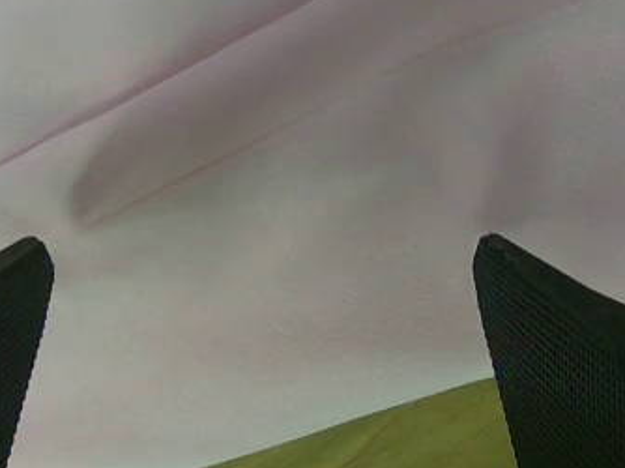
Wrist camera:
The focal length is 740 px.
> Along the approach direction, how far must the gripper still advance to reach the fabric at <255, 6>?
A. 59 millimetres B. 20 millimetres C. 34 millimetres
C.
